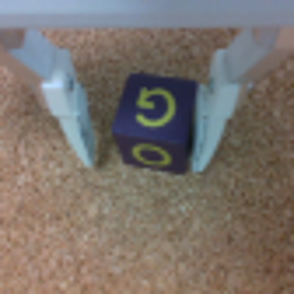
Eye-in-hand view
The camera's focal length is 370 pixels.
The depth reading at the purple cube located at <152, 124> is 16.3 cm.
